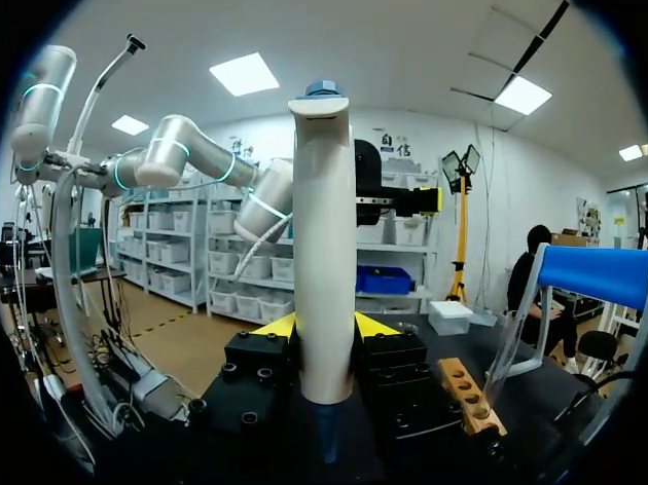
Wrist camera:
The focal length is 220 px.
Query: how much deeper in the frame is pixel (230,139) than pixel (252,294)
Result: 1.5 feet
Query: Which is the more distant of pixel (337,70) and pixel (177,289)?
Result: pixel (177,289)
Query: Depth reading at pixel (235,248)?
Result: 8.4 feet
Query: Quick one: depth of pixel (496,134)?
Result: 6.6 feet
